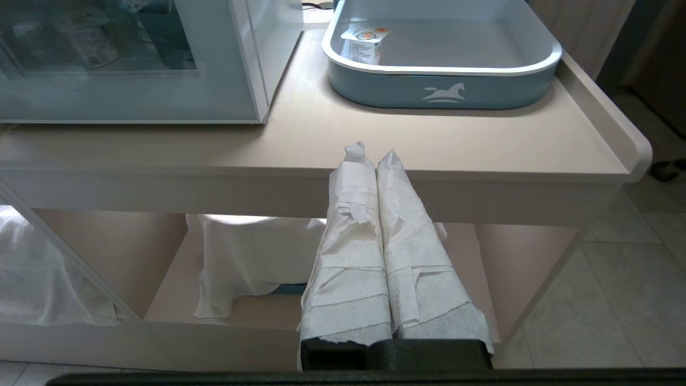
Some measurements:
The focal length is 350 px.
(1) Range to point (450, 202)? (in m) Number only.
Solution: 0.430
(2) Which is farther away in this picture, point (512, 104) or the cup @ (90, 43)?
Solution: point (512, 104)
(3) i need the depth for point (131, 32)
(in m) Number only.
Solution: 0.382
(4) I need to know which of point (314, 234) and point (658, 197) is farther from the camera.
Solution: point (658, 197)
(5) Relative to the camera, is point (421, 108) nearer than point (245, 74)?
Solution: Nope
